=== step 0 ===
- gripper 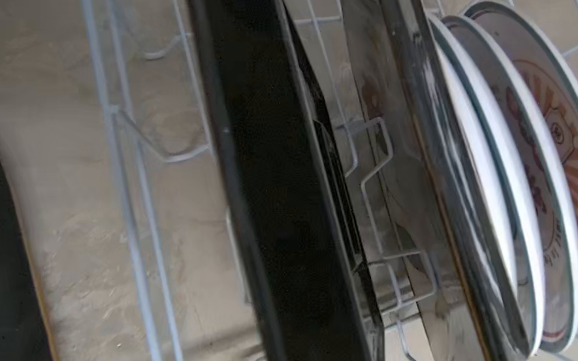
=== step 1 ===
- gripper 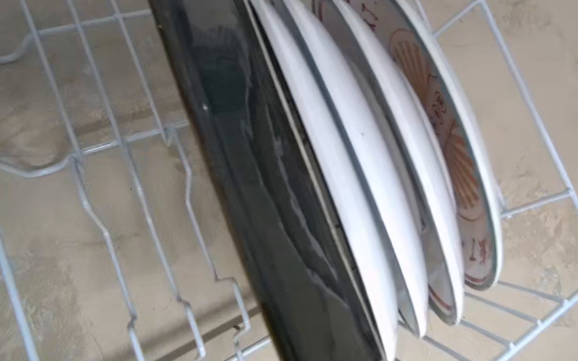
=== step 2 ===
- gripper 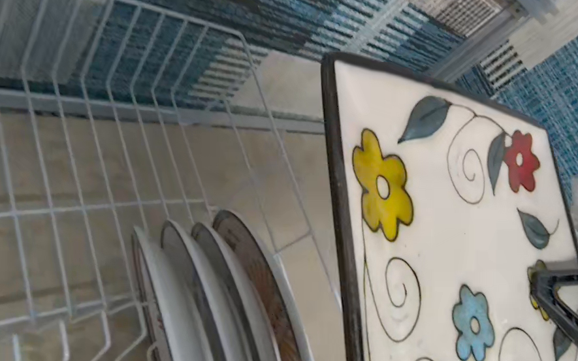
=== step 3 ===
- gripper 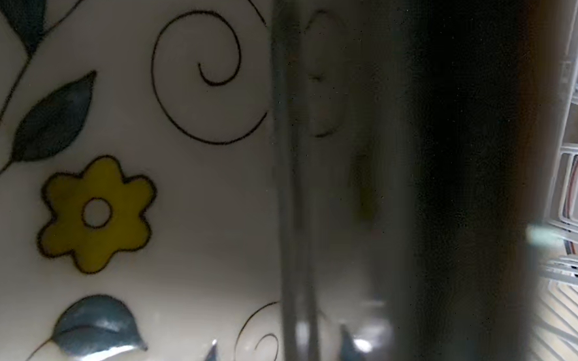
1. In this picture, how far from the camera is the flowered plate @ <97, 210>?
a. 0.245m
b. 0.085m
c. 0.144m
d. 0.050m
c.
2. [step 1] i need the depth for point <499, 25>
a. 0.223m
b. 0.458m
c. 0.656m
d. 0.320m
b.
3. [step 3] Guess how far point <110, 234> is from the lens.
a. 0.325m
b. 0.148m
b.
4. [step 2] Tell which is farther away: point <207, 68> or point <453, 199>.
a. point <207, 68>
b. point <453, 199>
a.
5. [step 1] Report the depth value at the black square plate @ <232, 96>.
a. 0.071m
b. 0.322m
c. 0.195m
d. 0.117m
d.
